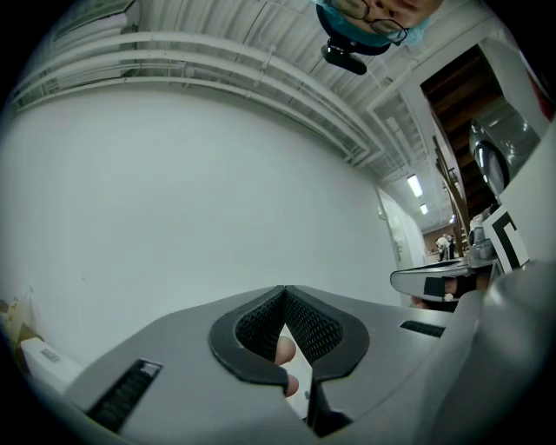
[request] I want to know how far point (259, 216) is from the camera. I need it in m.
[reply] Along the camera's viewing axis, point (259, 216) is 0.66 meters out.
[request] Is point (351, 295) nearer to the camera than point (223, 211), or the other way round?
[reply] Checking point (223, 211) against point (351, 295), the one with less depth is point (223, 211).
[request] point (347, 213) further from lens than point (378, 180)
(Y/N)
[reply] N.
